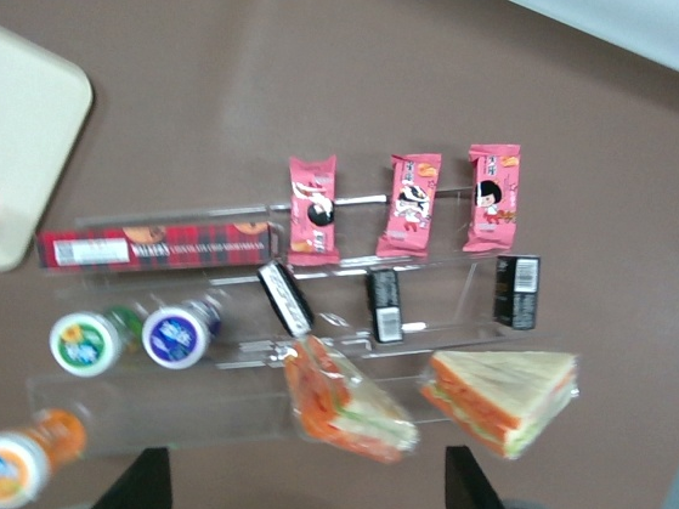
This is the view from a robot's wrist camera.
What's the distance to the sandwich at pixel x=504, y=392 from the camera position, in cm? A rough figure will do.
37 cm
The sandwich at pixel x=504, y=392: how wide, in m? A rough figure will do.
0.13 m
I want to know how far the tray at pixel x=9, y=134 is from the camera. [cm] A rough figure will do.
57 cm
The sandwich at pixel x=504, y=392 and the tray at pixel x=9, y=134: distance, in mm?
633 mm
